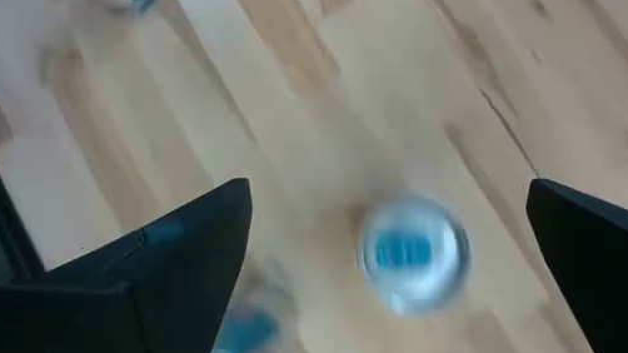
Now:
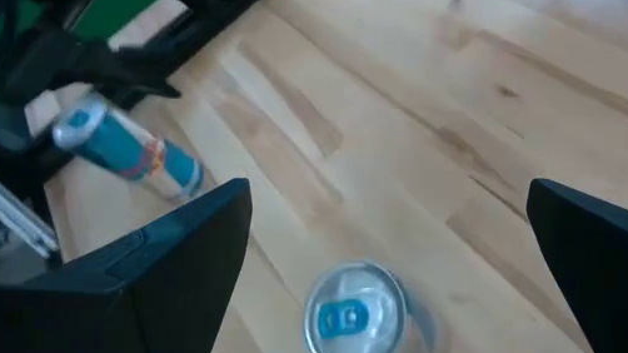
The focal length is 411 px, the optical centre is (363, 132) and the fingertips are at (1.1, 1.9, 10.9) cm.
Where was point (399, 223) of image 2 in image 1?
[397, 117]
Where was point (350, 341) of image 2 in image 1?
[411, 274]
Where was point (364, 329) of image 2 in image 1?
[427, 266]
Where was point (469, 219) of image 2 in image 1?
[467, 132]
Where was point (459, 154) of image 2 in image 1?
[473, 60]
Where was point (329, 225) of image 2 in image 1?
[320, 97]
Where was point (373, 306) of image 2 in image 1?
[438, 246]
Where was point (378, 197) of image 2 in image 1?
[379, 81]
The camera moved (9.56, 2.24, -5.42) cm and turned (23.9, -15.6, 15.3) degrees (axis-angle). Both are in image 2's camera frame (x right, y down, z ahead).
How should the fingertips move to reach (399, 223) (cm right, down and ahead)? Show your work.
Same point in image 1: (397, 117)
Lens distortion: small
Without the rotation = (397, 117) rotated by (-23.9, 15.6, -15.3) degrees = (542, 273)
Parallax in x = 542 - 399 = 143 px
Pixels from centre = 542 - 363 = 179 px
Depth = (focal length · move right - pixels from centre · move ahead) / parallax = (411 · 9.56 - 179 · (-5.42)) / 143 = (3929.16 - (-970.18)) / 143 = 4899.34 / 143 = 34.3 cm
Right of the camera = (x - centre x) · depth / focal length = (399 - 363) · 34.3 / 411 = 3.0 cm
Down from the camera = (y - centre y) · depth / focal length = (223 - 132) · 34.3 / 411 = 7.6 cm
From the fingertips = (right, down, depth) - fingertips = (3.0, 7.6, 34.3) - (1.1, 1.9, 10.9) = (1.9, 5.7, 23.4) cm
If I closed now, would that point be between the fingertips? no
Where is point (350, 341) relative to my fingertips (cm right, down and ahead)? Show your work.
Same point in image 1: (411, 274)
Lens distortion: small
Without the rotation = (411, 274) rotated by (-23.9, 15.6, -15.3) degrees = (647, 497)
Parallax in x = 647 - 350 = 297 px
Pixels from centre = 647 - 363 = 284 px
Depth = (focal length · move right - pixels from centre · move ahead) / parallax = (411 · 9.56 - 284 · (-5.42)) / 297 = (3929.16 - (-1539.28)) / 297 = 5468.44 / 297 = 18.4 cm
Right of the camera = (x - centre x) · depth / focal length = (350 - 363) · 18.4 / 411 = -0.6 cm
Down from the camera = (y - centre y) · depth / focal length = (341 - 132) · 18.4 / 411 = 9.4 cm
From the fingertips = (right, down, depth) - fingertips = (-0.6, 9.4, 18.4) - (1.1, 1.9, 10.9) = (-1.7, 7.5, 7.5) cm
If I closed now, would that point be between the fingertips? no
